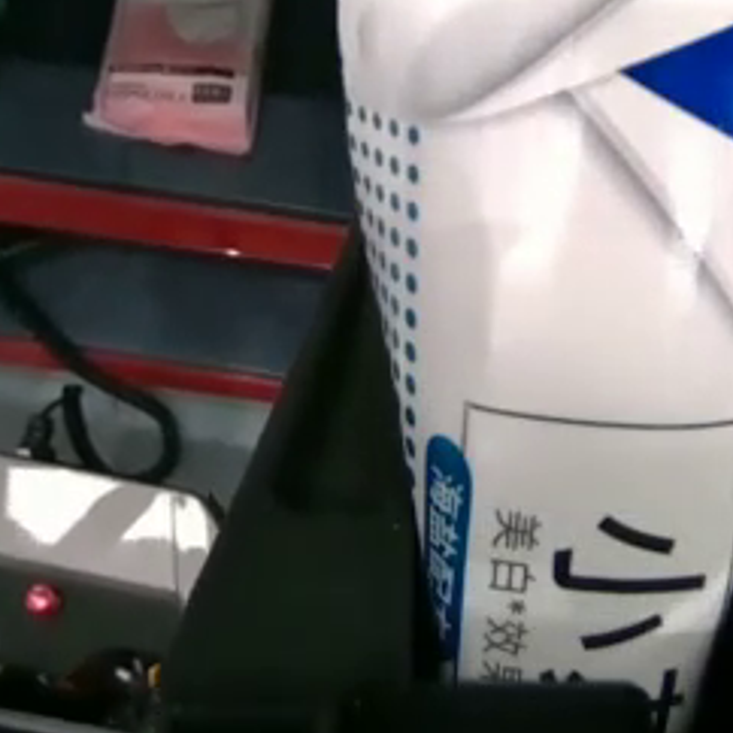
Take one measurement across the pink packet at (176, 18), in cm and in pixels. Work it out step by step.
Real span ≈ 12.1 cm
Opposite edges: (112, 8), (268, 33)
Span in the image = √((268 - 112)² + (33 - 8)²) = 158 px
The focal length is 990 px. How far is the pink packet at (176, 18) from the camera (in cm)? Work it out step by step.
Depth = focal length × real span / span in the image = 990 × 12.1 / 158 = 75.8 cm
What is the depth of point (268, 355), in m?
1.137
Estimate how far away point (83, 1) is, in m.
0.795
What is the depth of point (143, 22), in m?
0.748
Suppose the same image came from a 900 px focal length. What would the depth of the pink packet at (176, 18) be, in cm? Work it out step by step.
Depth = focal length × real span / span in the image = 900 × 12.1 / 158 = 68.9 cm
